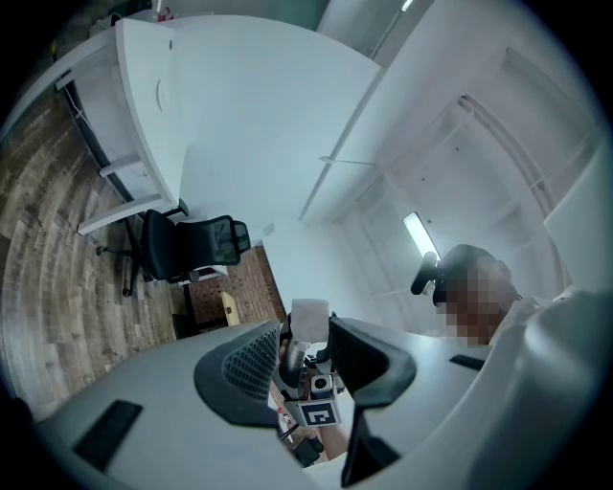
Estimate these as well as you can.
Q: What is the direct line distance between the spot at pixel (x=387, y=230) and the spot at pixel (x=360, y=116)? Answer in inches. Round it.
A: 72 inches or so.
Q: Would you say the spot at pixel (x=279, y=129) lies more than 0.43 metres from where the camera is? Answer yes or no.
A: Yes
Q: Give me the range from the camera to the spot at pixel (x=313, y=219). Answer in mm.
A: Maybe 2704 millimetres.
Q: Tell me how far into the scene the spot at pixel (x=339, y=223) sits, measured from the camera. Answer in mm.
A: 3149 millimetres.
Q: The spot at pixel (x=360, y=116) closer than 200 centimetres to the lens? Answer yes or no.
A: Yes
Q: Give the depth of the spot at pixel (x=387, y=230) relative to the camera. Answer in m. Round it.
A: I'd say 2.33 metres.
